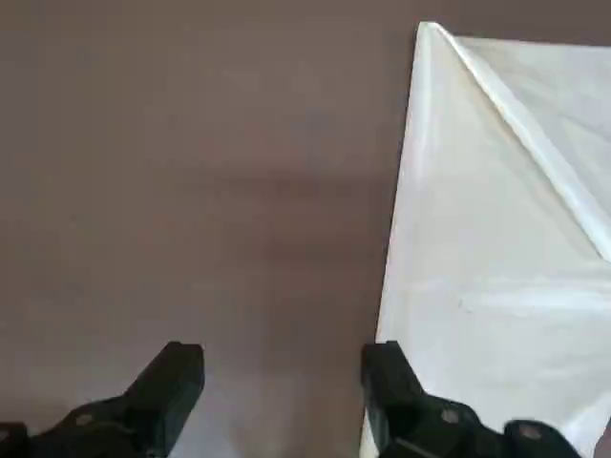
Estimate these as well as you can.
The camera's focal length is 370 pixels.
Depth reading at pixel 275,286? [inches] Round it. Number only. 22
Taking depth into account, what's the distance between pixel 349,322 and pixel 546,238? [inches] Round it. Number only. 13
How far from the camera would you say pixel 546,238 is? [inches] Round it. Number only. 22
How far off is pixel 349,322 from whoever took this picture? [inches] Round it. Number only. 23
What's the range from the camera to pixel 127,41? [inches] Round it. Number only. 19
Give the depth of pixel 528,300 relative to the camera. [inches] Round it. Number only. 23
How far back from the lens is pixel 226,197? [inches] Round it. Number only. 21
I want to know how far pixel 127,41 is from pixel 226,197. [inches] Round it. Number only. 9
